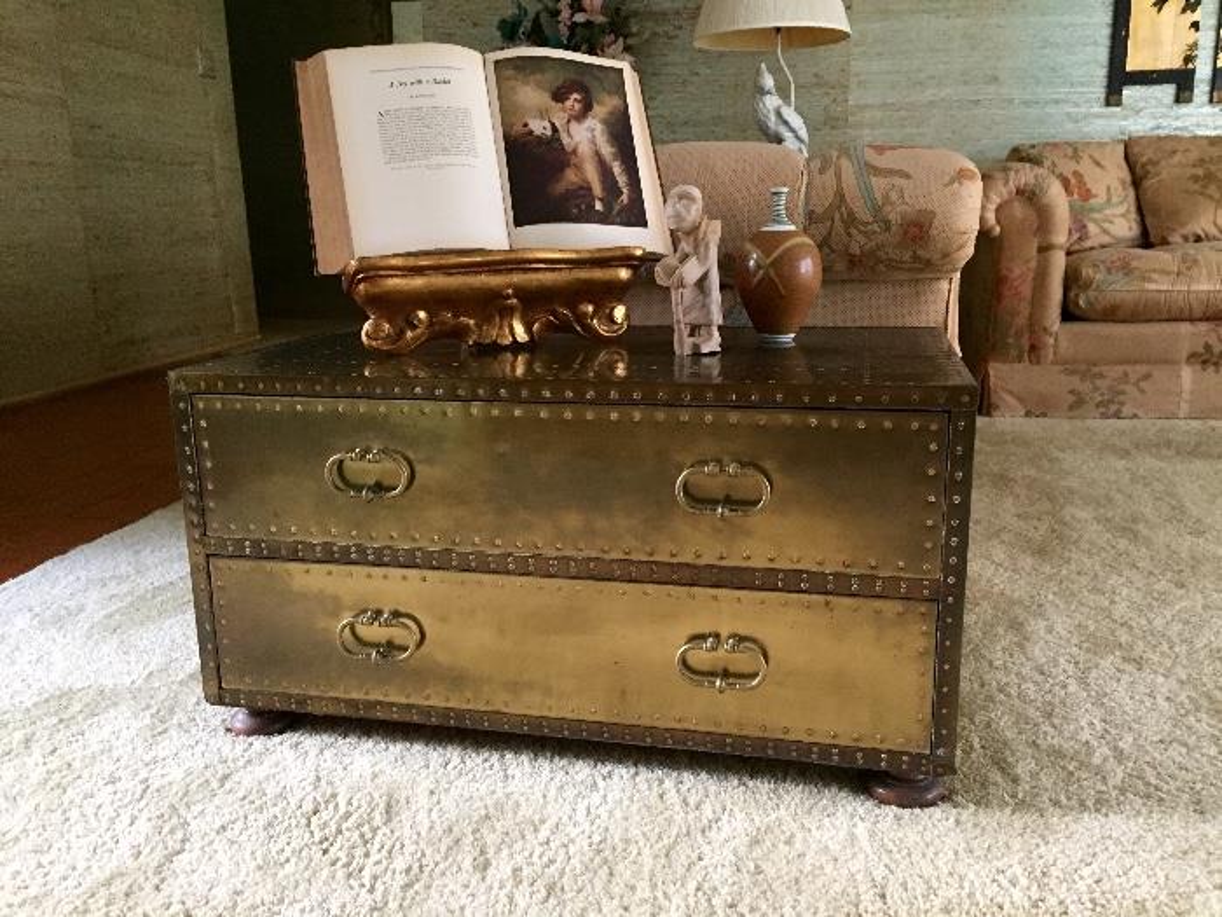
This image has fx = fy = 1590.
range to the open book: 2.2 m.
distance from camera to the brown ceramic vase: 2.2 m.
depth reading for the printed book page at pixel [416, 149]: 2.2 m.
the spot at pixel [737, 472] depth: 2.0 m.
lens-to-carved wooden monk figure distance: 2.2 m.
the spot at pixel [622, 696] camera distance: 2.1 m.
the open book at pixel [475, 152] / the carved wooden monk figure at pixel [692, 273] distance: 0.4 m.
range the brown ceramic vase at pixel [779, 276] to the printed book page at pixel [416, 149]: 0.5 m.
